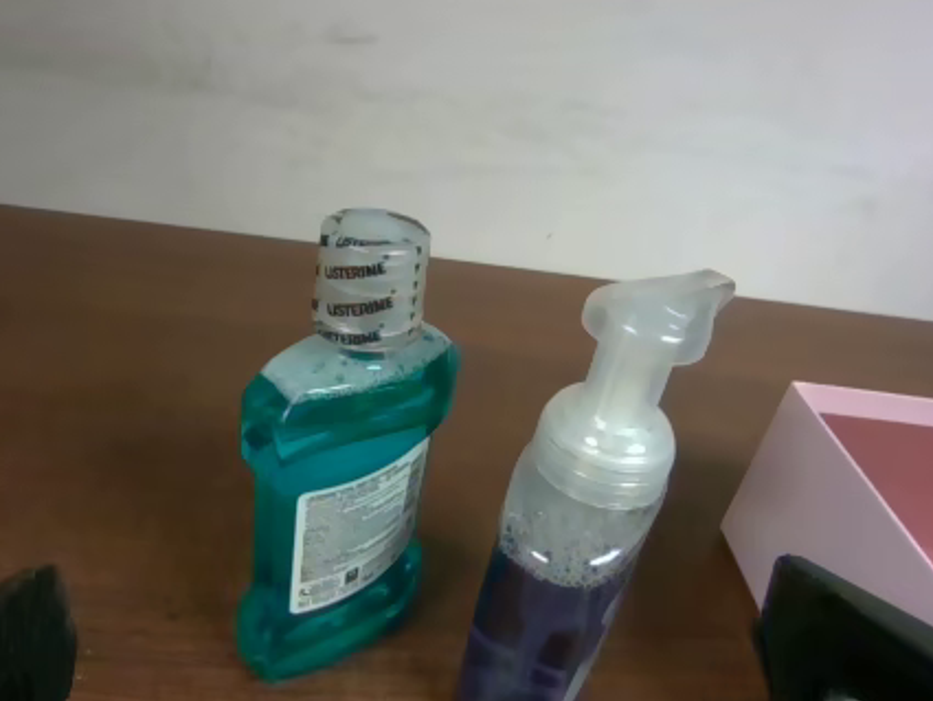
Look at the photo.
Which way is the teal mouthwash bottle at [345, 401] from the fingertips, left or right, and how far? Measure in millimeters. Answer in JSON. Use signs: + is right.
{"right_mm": -22}

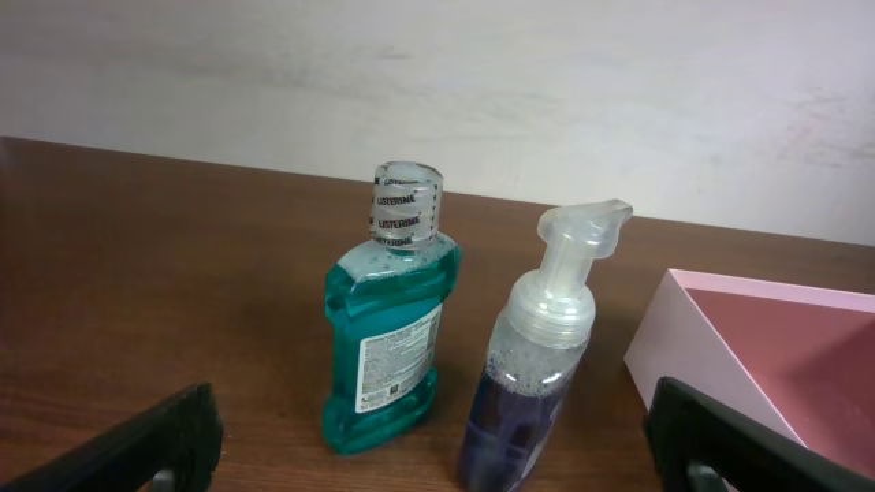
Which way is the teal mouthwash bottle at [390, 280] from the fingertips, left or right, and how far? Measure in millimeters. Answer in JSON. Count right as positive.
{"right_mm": -22}

